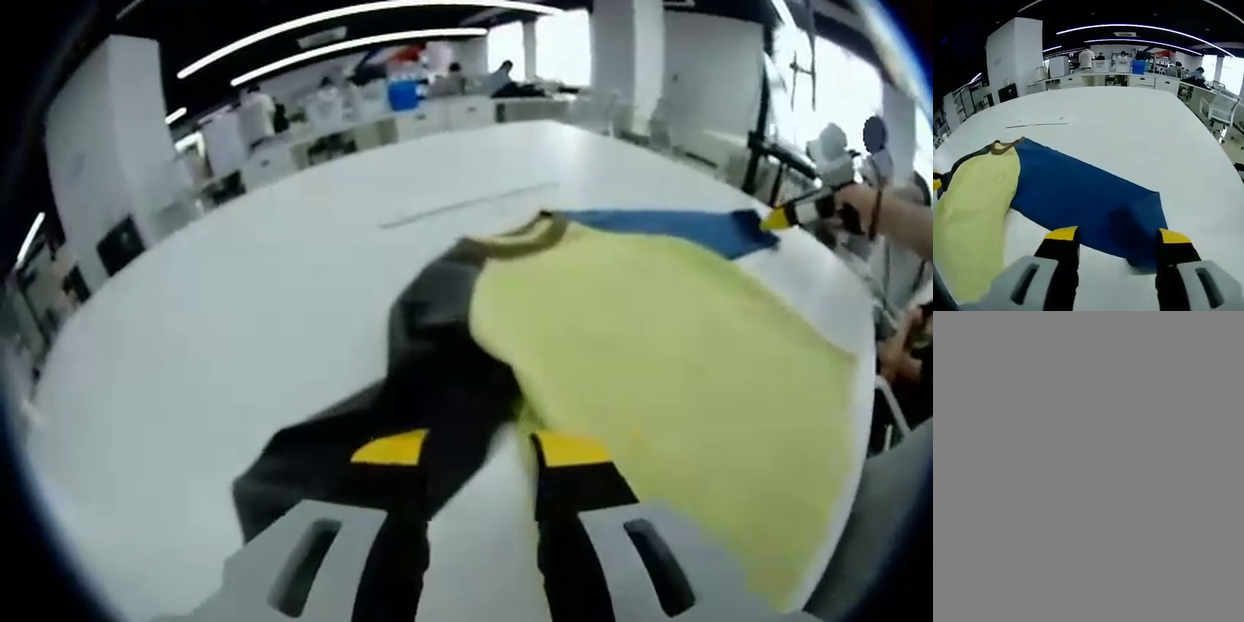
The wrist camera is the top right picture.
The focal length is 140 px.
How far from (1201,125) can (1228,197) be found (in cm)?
31.5

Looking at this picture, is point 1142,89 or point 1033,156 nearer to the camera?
point 1033,156

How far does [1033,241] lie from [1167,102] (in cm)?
69.5

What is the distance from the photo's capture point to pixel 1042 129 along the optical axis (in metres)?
0.400

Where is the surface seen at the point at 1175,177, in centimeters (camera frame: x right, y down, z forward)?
(14.6, 3.6, 19.6)

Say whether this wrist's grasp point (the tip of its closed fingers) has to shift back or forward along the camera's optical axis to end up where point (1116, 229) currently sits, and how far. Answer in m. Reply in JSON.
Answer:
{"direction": "forward", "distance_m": 0.028}

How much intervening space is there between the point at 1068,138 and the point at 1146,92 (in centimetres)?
60.7

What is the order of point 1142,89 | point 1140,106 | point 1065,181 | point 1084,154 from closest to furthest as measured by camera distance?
point 1065,181 < point 1084,154 < point 1140,106 < point 1142,89

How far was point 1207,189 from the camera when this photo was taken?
15.9cm

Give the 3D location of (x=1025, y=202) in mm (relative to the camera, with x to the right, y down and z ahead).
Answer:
(-102, 72, 192)

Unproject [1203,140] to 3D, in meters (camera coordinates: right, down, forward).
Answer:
(0.305, -0.047, 0.270)

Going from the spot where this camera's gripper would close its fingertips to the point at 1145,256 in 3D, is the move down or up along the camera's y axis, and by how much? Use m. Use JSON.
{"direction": "down", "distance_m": 0.041}

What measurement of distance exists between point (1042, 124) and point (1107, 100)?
0.295 m

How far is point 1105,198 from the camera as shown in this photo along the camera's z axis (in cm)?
18.5

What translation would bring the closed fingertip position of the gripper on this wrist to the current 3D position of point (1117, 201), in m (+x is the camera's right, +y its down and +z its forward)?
(0.003, -0.001, 0.060)

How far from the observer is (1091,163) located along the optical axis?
0.251 metres

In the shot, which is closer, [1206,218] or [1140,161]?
[1206,218]

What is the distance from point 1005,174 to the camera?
0.246 meters

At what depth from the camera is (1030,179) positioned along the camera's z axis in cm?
22.9

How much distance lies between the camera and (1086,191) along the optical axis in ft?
0.652

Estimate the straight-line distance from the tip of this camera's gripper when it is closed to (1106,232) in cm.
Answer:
4.2

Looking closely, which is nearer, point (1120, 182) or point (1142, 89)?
point (1120, 182)

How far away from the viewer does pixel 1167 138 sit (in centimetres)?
28.8

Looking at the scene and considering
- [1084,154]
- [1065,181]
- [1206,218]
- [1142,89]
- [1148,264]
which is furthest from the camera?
[1142,89]

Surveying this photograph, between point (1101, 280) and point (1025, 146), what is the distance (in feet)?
1.028

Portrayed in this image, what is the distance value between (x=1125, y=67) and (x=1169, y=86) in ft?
2.560

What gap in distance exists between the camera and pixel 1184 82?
156.7 cm
